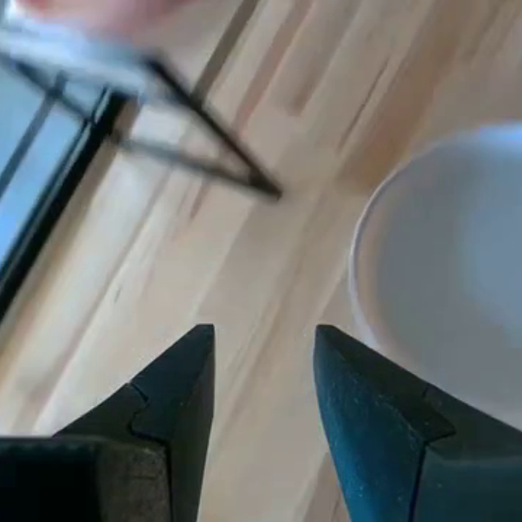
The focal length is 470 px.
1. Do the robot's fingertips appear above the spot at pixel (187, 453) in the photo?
yes
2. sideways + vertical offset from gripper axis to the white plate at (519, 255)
right 17.2cm / down 3.9cm
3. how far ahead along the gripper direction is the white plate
18.0cm
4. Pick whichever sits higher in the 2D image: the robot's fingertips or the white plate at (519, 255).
the white plate at (519, 255)
